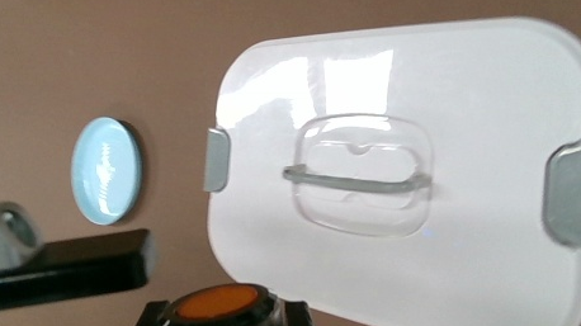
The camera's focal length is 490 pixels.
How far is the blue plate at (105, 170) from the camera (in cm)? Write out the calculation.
True span ≈ 18.0 cm
Edge pixels: (106, 118), (106, 223)
Span in pixels = 223 − 118 = 105 px
Depth = focal length × true span / span in pixels = 490 × 18.0 / 105 = 84.0 cm
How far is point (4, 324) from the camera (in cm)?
107.3
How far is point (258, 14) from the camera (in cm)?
67.2
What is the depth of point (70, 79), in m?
0.954
